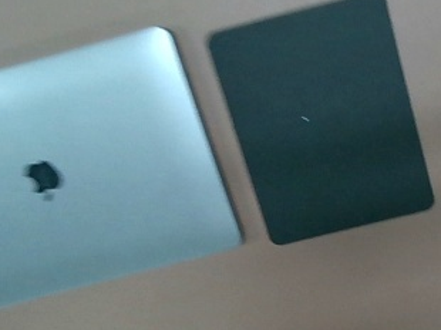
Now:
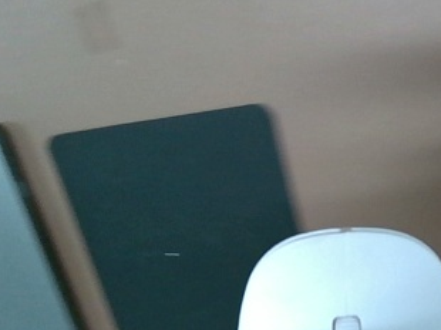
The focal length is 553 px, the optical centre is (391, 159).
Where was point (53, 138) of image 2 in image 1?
[210, 33]
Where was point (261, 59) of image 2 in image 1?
out of view
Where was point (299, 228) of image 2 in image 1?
[405, 81]
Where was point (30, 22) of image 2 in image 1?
out of view
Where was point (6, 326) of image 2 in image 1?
[166, 201]
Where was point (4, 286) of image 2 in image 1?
[167, 164]
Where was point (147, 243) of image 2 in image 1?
[285, 112]
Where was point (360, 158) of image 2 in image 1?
out of view
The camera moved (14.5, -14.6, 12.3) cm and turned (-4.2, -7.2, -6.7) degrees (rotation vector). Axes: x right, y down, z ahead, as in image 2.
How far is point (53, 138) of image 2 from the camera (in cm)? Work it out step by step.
Match in image 1: (210, 33)
Lens distortion: small
With the camera's turn undone = (210, 33) rotated by (4.2, 7.2, 6.7) degrees = (299, -22)
Disparity in x = 299 - 53 = 246 px
Pixels from centre = 299 - 391 = -92 px
Depth = (focal length × move right - pixels from centre × move ahead) / disparity = (553 × 14.5 - (-92) × 12.3) / 246 = (8018.5 - (-1131.6)) / 246 = 9150.1 / 246 = 37.2 cm
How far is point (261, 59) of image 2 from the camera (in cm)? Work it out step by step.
Match in image 1: out of view, so can't triangulate
Estimated depth ≈ 33.1 cm
